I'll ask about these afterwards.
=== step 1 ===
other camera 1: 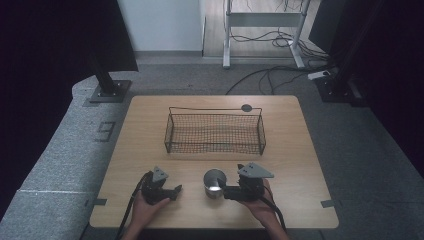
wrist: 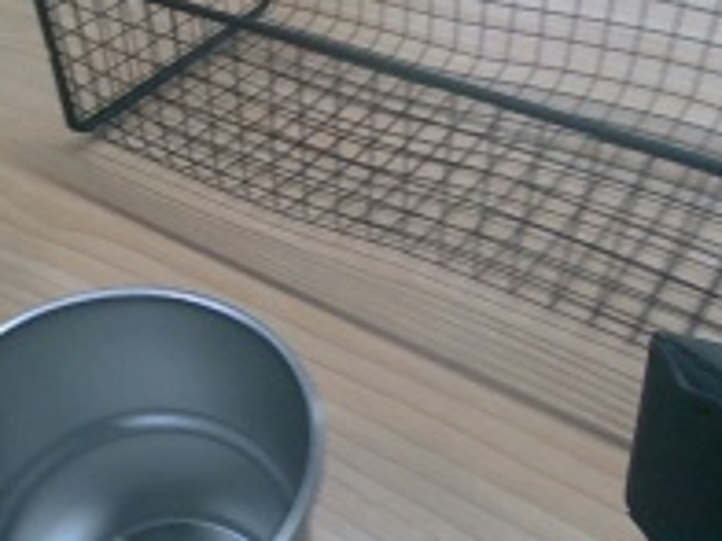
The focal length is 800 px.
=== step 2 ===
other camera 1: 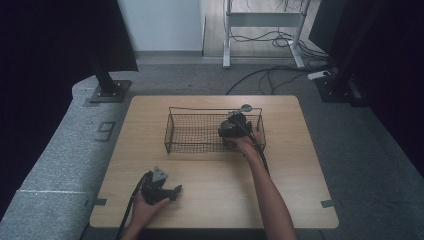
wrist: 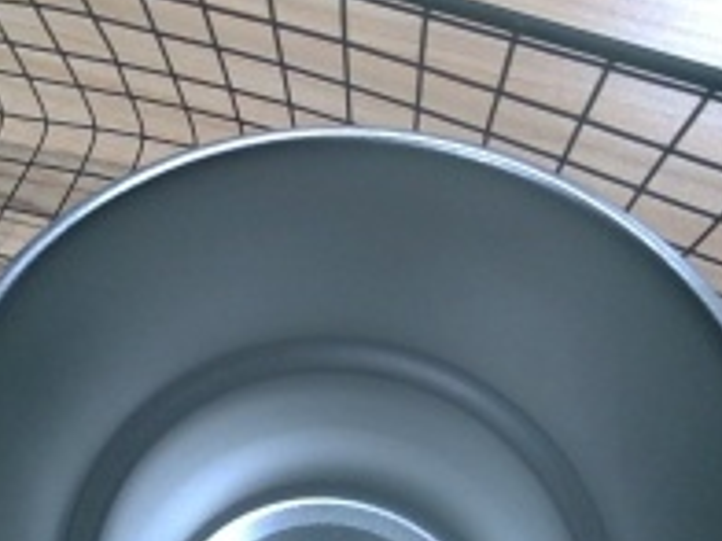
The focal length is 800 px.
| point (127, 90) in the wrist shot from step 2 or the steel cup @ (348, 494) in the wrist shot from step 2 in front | The steel cup @ (348, 494) in the wrist shot from step 2. |
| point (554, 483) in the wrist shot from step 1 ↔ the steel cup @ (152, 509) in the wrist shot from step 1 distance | 11.1 centimeters. |
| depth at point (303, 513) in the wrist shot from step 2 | 11.3 centimeters. |
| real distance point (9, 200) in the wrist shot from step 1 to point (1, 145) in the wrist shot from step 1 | 4.5 centimeters. |
